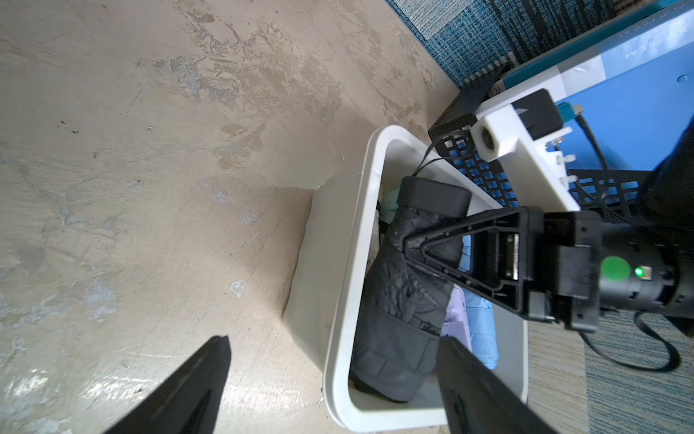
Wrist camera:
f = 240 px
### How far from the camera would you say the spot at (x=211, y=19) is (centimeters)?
27.3 centimeters from the camera.

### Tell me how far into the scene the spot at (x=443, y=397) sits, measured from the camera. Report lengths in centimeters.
Roughly 9.6 centimeters.

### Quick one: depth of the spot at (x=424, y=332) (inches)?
It's roughly 7.5 inches from the lens.

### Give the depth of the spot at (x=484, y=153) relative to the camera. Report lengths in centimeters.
It's roughly 19.8 centimeters from the lens.

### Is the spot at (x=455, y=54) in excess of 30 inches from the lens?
no

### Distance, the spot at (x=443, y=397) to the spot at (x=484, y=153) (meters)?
Close to 0.171 meters.

